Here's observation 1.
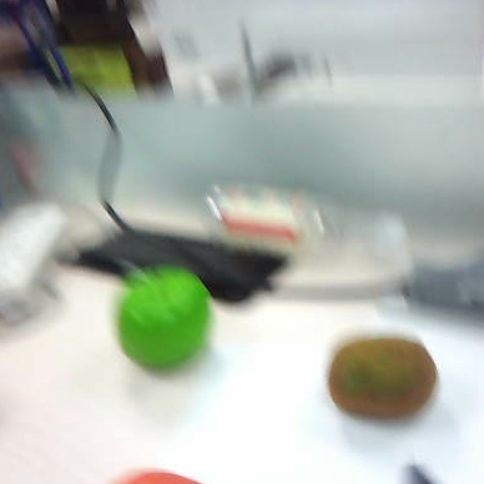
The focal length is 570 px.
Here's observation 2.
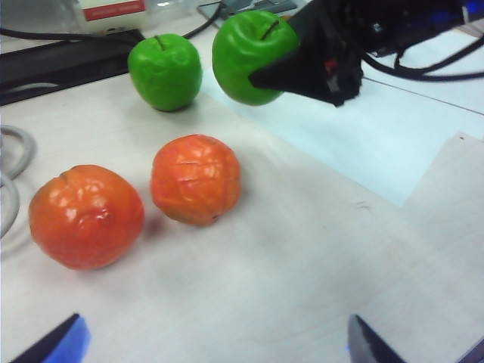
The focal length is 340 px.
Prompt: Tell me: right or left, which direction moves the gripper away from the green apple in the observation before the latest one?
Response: right

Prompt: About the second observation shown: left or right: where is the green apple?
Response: left

